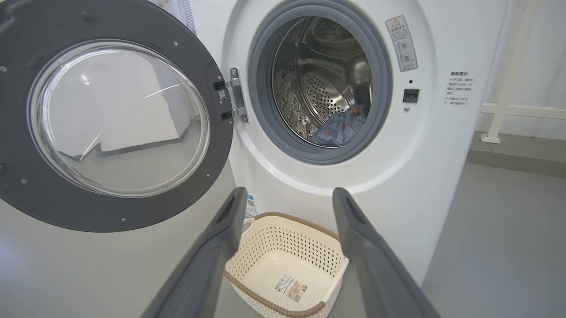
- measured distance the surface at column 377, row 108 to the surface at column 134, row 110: 0.42 m
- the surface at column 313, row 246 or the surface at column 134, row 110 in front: the surface at column 134, row 110
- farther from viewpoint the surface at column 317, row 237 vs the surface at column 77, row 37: the surface at column 317, row 237
